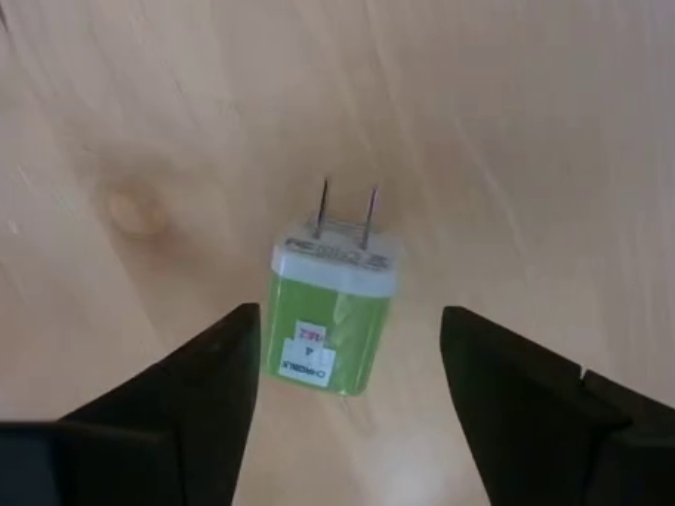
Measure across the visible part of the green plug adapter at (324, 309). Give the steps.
Real span ~ 4.7 cm
Edges: (308, 387), (344, 222)
Span in pixels = sqrt((344 - 308)**2 + (387 - 222)**2) = 169 px
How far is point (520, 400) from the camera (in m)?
0.07
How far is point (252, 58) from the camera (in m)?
0.13
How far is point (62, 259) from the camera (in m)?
0.16
